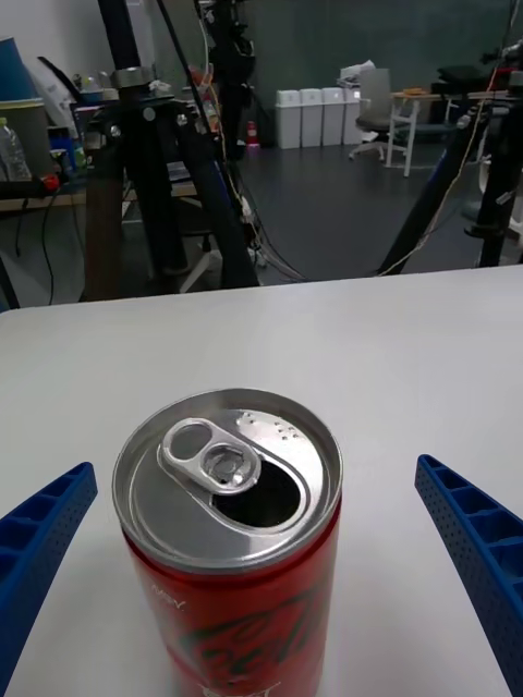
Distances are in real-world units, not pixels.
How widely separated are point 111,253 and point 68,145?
1208mm

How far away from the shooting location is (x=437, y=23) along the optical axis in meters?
5.77

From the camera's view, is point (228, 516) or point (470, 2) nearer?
point (228, 516)

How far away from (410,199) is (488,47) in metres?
4.01

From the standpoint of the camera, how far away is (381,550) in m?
0.18

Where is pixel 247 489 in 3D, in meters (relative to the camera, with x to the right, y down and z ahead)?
(-0.003, 0.031, 0.094)

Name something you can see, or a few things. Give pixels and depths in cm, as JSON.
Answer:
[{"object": "can", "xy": [233, 567], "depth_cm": 8.0}]

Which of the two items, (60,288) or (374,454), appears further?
(60,288)

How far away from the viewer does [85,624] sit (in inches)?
6.39

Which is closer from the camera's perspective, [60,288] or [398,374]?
[398,374]

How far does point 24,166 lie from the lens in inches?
49.86

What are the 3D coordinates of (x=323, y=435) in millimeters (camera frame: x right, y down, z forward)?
(15, 20, 104)

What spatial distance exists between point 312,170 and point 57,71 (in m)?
3.60

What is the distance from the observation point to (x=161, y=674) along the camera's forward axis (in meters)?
0.15

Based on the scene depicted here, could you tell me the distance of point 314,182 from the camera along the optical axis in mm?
4509

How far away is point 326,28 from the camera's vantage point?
19.002 ft

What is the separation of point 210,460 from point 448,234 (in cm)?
321.2

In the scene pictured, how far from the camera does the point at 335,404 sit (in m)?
0.26
